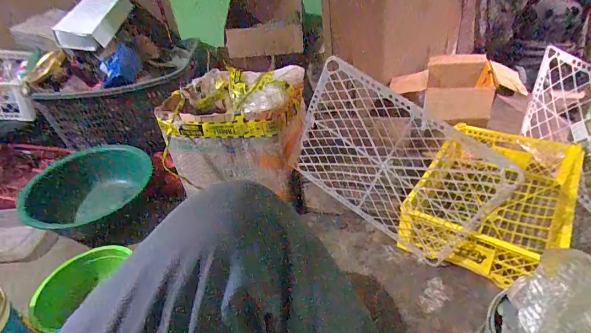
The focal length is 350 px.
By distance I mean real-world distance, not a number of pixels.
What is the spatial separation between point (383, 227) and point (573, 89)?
62.9 cm

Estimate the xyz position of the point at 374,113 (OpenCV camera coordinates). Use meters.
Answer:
(0.170, -0.114, 0.759)

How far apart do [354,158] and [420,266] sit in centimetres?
28.7

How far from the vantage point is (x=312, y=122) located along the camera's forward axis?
856mm

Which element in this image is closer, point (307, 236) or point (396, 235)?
point (396, 235)

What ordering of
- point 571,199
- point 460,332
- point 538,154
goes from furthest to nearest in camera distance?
1. point 538,154
2. point 571,199
3. point 460,332

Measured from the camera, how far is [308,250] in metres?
0.966

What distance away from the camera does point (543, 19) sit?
1362 mm

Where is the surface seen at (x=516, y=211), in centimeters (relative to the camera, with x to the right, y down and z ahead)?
(55.6, 11.3, 89.0)

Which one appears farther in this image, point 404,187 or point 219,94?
point 219,94

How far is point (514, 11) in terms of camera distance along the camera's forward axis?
1.403 m

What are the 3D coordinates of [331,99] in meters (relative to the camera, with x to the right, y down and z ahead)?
(0.081, -0.152, 0.803)

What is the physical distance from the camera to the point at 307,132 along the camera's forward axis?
2.884 ft

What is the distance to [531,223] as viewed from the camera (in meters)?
0.849

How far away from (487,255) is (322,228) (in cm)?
39.5

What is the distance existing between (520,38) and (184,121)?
137.4cm

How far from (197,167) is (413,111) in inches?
21.90

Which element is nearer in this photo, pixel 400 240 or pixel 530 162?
pixel 400 240

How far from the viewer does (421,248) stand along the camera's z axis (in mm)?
818

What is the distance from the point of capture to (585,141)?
0.861 metres

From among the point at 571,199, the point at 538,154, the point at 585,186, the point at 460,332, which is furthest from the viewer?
the point at 538,154

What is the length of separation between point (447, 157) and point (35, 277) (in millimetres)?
1141

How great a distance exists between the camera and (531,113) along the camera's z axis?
1.056 metres
